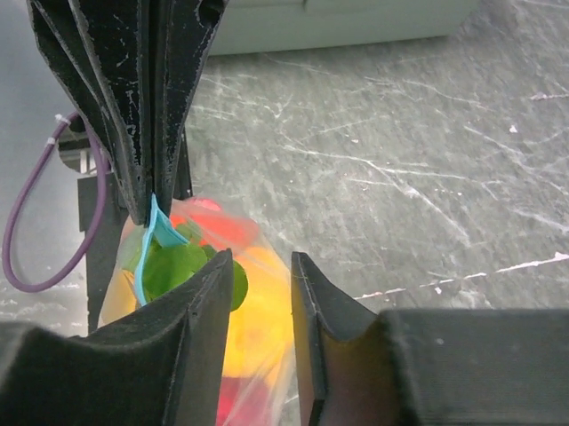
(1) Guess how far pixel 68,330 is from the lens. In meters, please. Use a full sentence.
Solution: The distance between the lens and pixel 68,330 is 0.381 meters.
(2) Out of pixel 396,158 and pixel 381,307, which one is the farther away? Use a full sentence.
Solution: In terms of distance to the camera, between pixel 396,158 and pixel 381,307 the larger belongs to pixel 396,158.
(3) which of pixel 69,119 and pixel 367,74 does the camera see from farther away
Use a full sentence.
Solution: Looking at pixel 69,119 and pixel 367,74, the one further back is pixel 367,74.
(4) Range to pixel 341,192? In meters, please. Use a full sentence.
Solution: Relative to the camera, pixel 341,192 sits at a depth of 0.467 meters.
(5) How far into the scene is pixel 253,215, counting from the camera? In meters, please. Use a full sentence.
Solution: The distance between the lens and pixel 253,215 is 0.447 meters.
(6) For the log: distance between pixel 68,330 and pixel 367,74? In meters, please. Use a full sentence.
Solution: Going straight from pixel 68,330 to pixel 367,74 covers 0.480 meters.
